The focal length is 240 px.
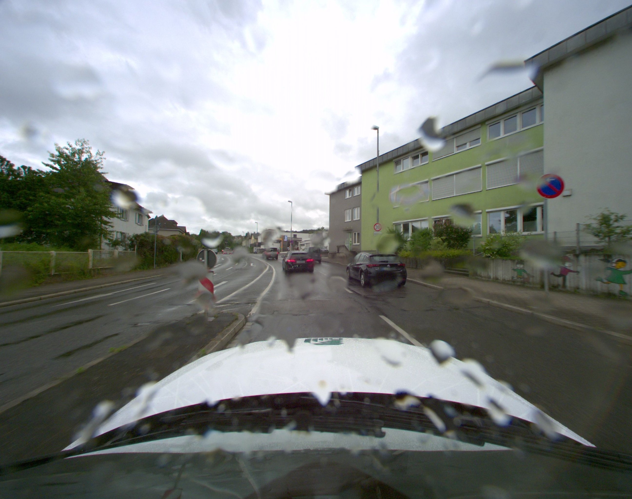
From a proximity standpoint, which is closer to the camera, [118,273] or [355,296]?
[355,296]

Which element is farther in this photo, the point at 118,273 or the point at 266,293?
the point at 118,273

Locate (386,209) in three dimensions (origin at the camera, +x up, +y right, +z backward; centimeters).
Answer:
(380, 654, -2359)

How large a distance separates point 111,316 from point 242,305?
3.79 meters

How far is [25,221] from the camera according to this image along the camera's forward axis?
13342 millimetres

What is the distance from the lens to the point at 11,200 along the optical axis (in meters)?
13.2

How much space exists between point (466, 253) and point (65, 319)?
1715 cm

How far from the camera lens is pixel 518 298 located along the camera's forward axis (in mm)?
6302

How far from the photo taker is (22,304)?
294 inches

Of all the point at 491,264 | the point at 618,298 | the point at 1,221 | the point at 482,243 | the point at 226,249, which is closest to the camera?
the point at 226,249

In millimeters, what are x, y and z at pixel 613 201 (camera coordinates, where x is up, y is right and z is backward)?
(1933, 12322, -9927)

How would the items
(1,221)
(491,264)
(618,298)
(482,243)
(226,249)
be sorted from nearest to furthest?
(226,249), (618,298), (491,264), (482,243), (1,221)

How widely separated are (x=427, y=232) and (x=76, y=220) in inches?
904

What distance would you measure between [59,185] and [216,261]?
693 inches

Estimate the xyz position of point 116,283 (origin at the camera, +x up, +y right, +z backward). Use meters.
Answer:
(-1.71, -10.08, -11.69)

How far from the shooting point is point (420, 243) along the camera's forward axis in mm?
16612

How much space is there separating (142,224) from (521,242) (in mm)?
38756

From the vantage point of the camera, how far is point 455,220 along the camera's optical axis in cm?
1766

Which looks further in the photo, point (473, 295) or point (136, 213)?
point (136, 213)

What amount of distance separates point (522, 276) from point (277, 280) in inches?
399

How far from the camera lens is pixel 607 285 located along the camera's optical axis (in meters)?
6.48

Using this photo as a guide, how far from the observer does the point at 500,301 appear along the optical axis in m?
6.11

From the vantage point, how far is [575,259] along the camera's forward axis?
723cm
